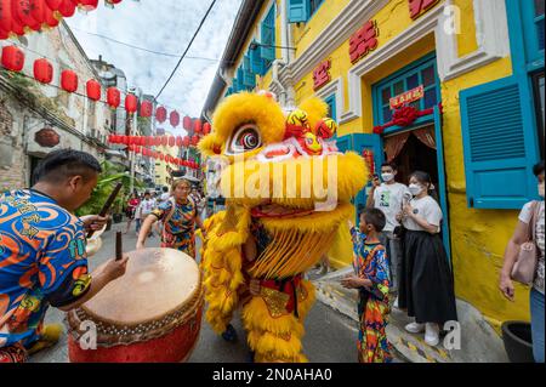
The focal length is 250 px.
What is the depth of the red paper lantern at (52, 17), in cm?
351.8
